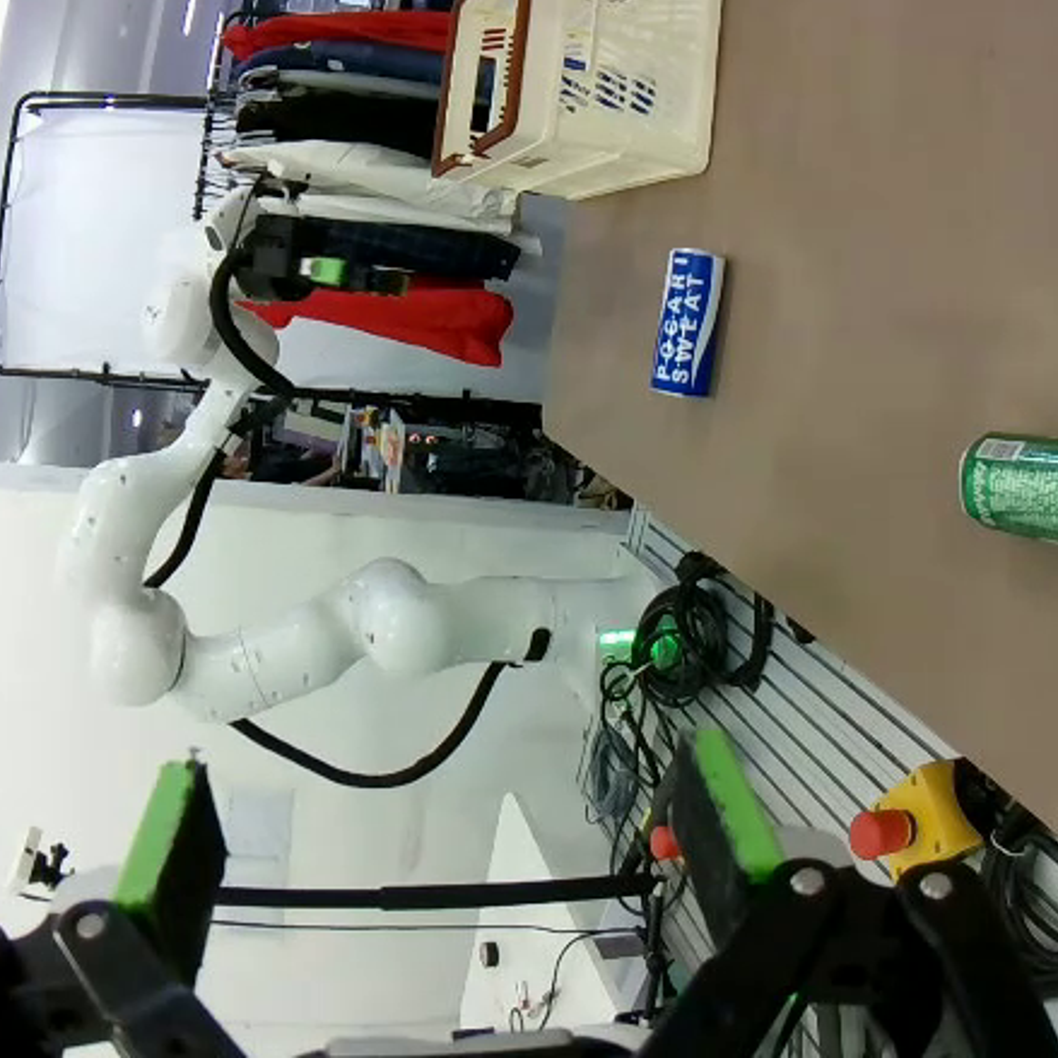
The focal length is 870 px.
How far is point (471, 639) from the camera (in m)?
1.036
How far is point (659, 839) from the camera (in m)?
0.865
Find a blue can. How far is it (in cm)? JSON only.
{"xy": [692, 287], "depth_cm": 73.6}
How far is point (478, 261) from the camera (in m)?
2.163
